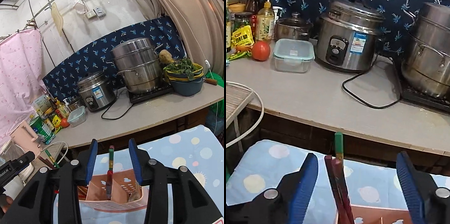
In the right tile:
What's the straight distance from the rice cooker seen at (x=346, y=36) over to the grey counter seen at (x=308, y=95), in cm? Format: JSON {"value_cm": 25.4}
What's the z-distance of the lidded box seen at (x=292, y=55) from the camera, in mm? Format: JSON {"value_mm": 607}
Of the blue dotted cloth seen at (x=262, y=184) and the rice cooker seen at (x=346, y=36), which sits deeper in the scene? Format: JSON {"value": "rice cooker"}
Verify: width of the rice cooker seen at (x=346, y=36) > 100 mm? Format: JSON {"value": true}
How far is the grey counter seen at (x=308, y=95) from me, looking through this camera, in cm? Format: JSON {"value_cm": 56.2}
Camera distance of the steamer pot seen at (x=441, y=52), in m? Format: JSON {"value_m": 0.574}
